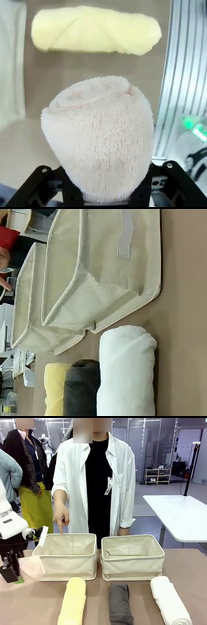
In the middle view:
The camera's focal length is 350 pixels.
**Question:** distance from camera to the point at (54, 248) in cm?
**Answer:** ~75.4 centimetres

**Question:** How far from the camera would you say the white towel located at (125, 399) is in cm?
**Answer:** ~43.7 centimetres

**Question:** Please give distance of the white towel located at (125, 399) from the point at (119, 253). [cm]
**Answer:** ~20.2 centimetres

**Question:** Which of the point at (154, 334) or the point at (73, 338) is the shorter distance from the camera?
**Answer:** the point at (154, 334)

